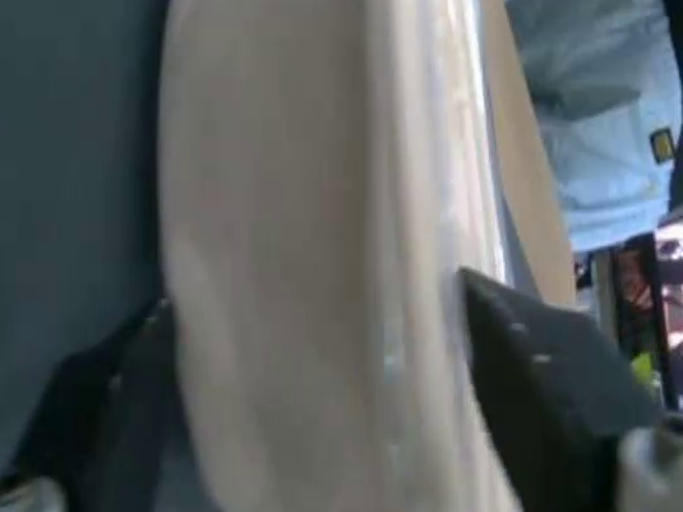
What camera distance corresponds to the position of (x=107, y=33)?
0.140m

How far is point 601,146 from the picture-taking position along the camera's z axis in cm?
111.4

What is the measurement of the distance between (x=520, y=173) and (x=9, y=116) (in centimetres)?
60.9

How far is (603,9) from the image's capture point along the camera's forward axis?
1099 mm

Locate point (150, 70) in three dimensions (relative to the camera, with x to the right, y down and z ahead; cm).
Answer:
(-4.4, -3.2, 13.7)

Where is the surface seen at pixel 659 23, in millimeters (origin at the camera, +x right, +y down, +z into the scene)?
(499, -276, 1053)

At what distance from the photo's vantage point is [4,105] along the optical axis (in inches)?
4.39

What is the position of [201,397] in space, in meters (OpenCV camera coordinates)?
(-0.024, 0.019, 0.105)

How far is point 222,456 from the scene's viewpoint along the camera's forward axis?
0.105 meters

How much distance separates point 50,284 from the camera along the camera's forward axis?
116 mm

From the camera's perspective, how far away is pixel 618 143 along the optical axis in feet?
3.627

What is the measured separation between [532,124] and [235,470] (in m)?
0.778

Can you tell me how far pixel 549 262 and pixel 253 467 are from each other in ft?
2.331

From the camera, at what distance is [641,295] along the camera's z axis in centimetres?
165.8

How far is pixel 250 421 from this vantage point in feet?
0.339

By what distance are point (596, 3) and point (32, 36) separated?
1139mm
